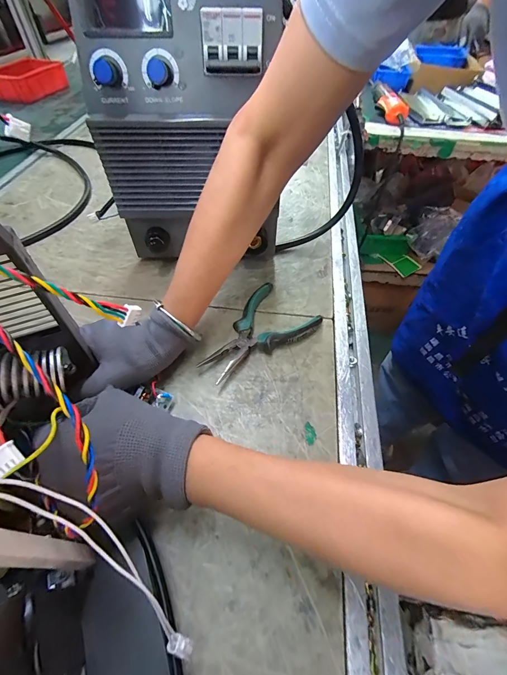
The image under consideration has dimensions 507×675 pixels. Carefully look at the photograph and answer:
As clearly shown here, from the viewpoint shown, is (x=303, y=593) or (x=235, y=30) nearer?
(x=303, y=593)

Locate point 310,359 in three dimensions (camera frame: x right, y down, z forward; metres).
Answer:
(0.066, 0.025, 0.360)

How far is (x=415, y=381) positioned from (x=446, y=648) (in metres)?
0.548

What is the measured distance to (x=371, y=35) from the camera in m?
0.188

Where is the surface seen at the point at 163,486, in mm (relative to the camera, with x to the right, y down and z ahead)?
(-61, 102, 213)

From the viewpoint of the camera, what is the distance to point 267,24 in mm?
277

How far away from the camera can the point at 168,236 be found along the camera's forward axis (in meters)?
0.428

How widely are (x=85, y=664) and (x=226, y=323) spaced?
0.309 m

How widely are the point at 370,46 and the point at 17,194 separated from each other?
64.7 centimetres

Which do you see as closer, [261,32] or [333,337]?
[261,32]

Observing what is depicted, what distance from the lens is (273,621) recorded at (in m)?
0.222

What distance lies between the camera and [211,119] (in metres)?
0.309

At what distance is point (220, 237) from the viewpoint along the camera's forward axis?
11.55 inches

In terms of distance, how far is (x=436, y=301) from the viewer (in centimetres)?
56.6

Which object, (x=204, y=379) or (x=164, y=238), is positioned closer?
(x=204, y=379)

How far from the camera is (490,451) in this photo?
0.552 meters

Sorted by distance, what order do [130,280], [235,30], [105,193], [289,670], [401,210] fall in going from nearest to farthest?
[289,670] → [235,30] → [130,280] → [105,193] → [401,210]

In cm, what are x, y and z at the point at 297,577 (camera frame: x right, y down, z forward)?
(3.4, 18.3, 23.8)

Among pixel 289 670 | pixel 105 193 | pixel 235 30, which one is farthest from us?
pixel 105 193

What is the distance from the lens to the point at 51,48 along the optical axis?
1.350m

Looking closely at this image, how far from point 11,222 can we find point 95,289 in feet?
0.841

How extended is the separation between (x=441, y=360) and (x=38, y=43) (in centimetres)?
203.1

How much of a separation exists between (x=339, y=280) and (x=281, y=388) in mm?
198
